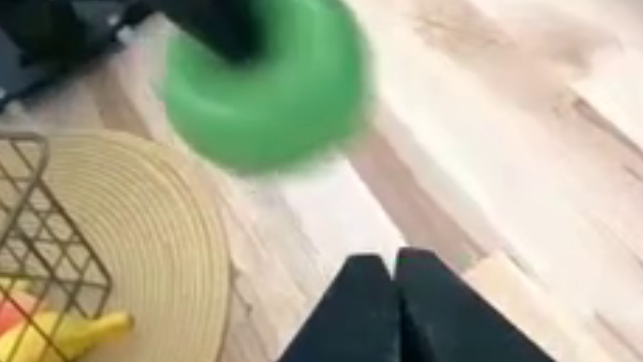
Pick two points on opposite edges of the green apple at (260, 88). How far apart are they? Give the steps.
Real size ≈ 7.6 cm
Opposite edges: (191, 146), (351, 14)
Size in the image = √((351 - 191)² + (146 - 14)²) = 207 px
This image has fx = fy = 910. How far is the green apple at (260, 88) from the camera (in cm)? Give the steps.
Distance from the camera = focal length · real size / size in the image = 910 · 7.6 / 207 = 33.4 cm
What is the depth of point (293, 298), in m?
0.52
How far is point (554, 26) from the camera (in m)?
0.57
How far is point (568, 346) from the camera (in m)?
0.44
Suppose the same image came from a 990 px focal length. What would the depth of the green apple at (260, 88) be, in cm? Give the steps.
Distance from the camera = focal length · real size / size in the image = 990 · 7.6 / 207 = 36.3 cm
